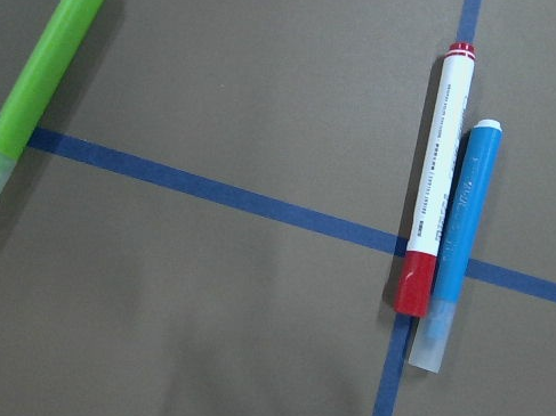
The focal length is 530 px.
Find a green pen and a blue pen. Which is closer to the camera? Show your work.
Green pen: at (33, 89), depth ≈ 23.4 cm
Blue pen: at (432, 334), depth ≈ 25.8 cm
Compare the depths: 23.4 < 25.8
Closer to the camera: green pen
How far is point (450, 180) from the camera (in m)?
0.27
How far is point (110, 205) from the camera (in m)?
0.24
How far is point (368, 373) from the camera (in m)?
0.26
